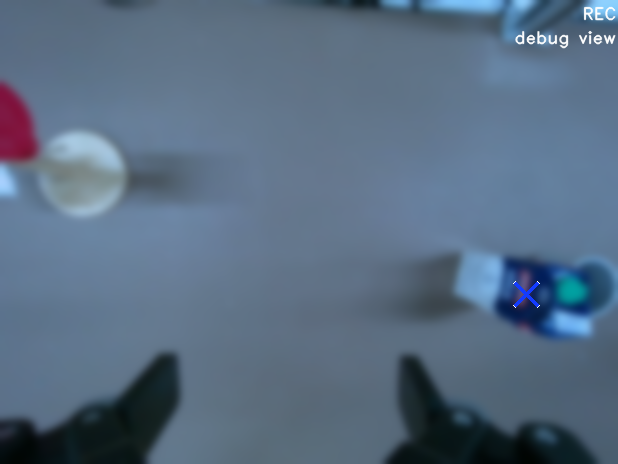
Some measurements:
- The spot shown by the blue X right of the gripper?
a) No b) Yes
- b) Yes
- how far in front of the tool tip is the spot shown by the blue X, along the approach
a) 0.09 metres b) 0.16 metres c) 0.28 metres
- c) 0.28 metres
